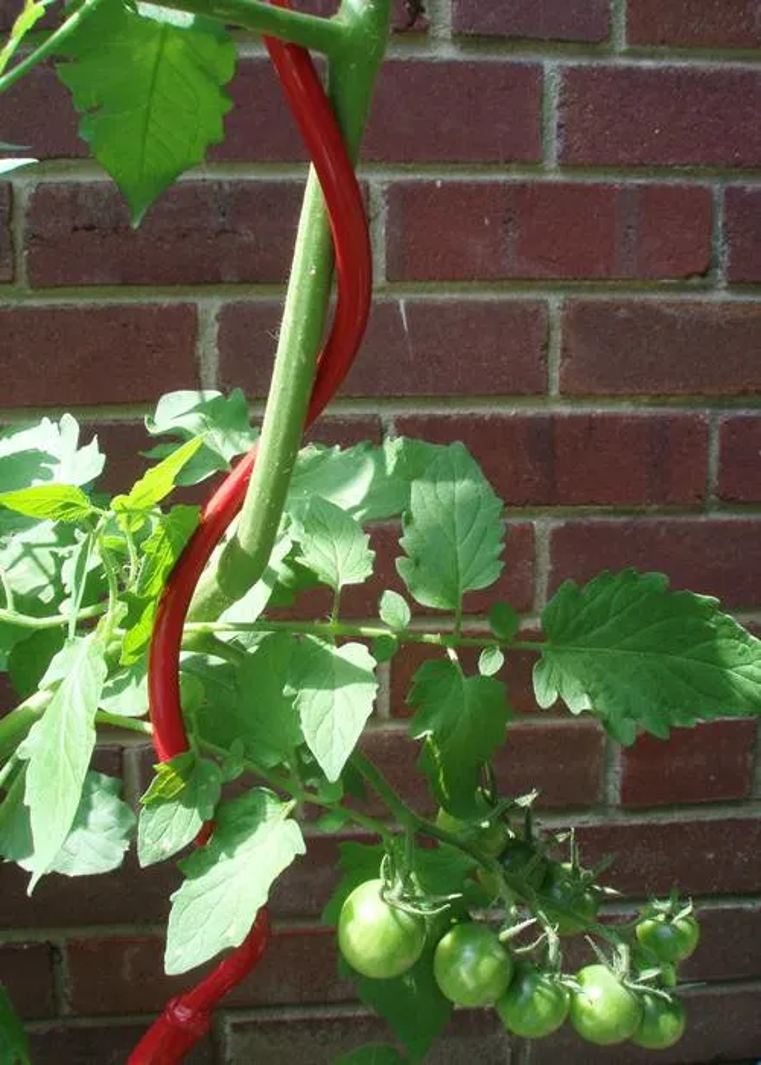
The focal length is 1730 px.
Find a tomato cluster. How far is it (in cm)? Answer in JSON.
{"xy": [530, 966], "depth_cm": 75.5}
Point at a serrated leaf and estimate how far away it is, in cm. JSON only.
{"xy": [61, 752], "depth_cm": 65.7}
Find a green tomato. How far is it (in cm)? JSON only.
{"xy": [379, 933], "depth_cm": 72.9}
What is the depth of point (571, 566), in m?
1.191
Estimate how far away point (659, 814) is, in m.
1.244
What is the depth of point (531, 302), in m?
1.145
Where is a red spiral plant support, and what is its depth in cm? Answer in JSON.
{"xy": [235, 487], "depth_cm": 71.1}
